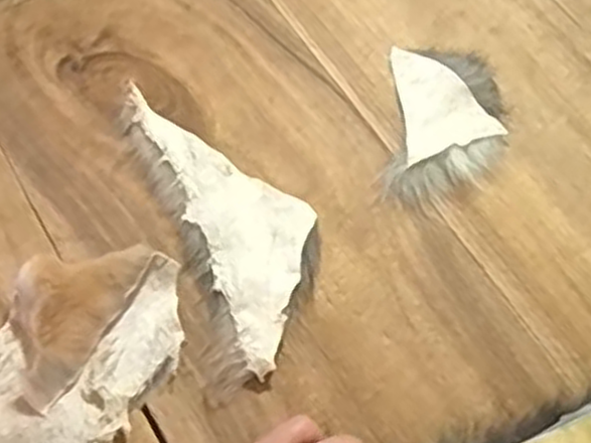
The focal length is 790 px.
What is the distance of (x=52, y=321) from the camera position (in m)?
0.458

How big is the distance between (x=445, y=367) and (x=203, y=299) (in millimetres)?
153

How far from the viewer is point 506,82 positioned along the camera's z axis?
56.4cm

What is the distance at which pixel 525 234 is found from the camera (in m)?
0.512

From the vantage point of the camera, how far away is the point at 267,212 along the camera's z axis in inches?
20.22

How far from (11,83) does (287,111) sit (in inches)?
7.87

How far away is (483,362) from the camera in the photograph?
1.552 ft

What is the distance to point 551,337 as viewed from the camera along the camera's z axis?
0.481 metres

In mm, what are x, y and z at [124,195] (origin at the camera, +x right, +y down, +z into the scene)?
(-114, -17, 529)

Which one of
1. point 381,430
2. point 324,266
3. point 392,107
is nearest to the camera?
point 381,430

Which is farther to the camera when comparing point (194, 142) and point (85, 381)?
point (194, 142)

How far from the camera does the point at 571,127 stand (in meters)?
0.550

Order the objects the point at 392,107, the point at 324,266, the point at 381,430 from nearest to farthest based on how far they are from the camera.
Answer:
the point at 381,430 → the point at 324,266 → the point at 392,107

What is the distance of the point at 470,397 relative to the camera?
462 millimetres

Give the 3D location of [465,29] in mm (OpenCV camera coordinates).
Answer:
(127, -144, 590)

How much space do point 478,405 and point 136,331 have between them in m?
0.208

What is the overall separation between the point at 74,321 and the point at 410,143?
0.247 metres

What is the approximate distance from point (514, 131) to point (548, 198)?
0.178 ft

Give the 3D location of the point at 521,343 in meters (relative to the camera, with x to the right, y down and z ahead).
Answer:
(0.138, 0.075, 0.480)

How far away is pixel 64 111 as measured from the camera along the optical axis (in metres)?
0.560

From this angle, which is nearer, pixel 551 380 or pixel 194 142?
pixel 551 380

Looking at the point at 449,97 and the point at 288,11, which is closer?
the point at 449,97

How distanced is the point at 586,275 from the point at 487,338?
0.079m
